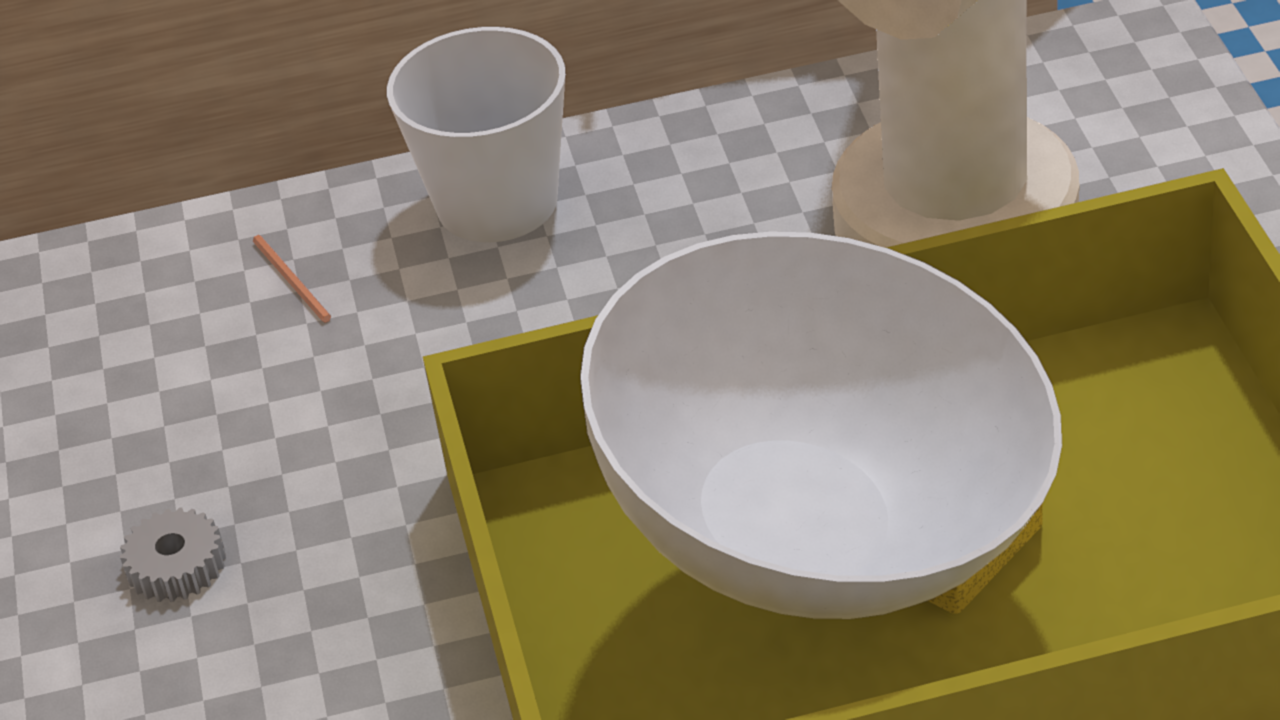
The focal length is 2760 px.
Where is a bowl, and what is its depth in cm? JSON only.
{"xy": [817, 422], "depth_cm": 120.8}
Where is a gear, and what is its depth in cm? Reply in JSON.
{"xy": [173, 554], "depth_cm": 124.9}
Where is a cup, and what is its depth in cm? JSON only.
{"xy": [479, 96], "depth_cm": 142.9}
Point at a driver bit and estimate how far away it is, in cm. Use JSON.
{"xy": [292, 278], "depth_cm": 139.6}
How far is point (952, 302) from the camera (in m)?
1.187
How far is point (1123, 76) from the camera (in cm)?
145.7
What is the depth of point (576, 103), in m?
1.775
